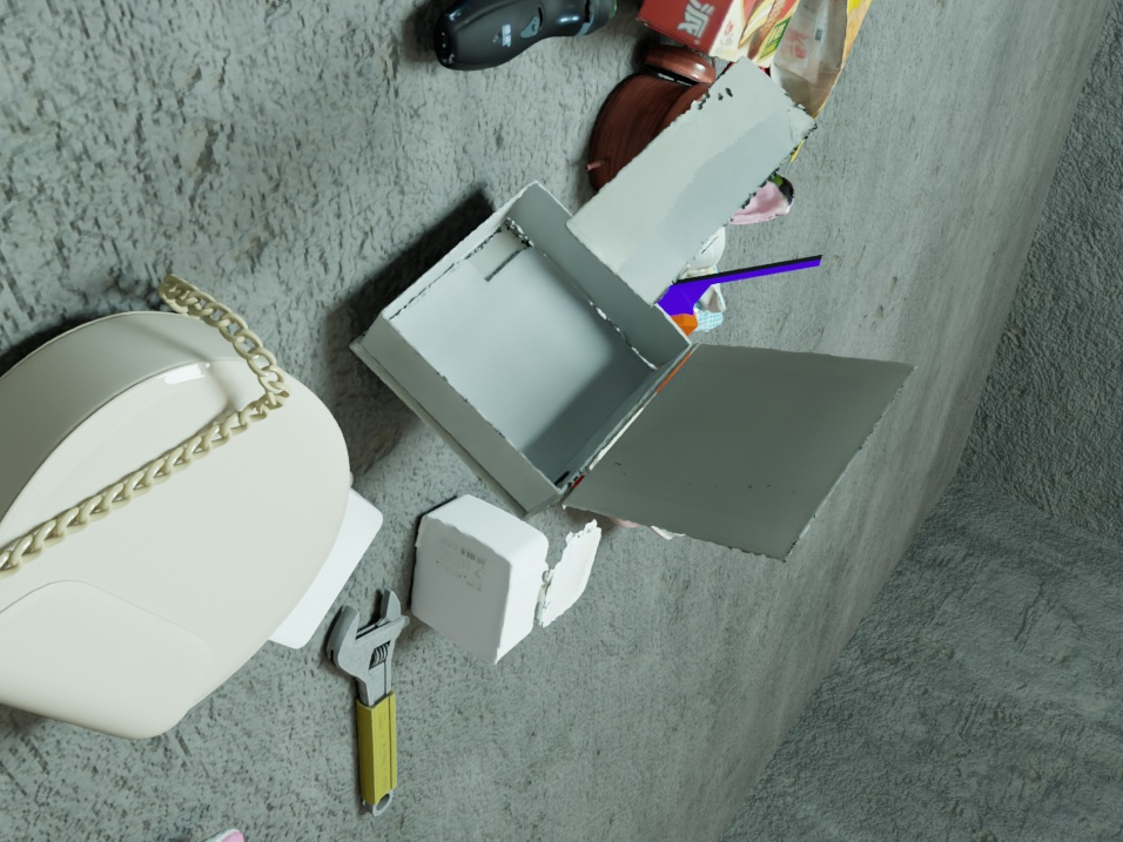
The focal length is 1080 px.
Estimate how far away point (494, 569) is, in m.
0.833
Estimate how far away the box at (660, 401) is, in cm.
66.0
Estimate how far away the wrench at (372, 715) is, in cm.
89.4
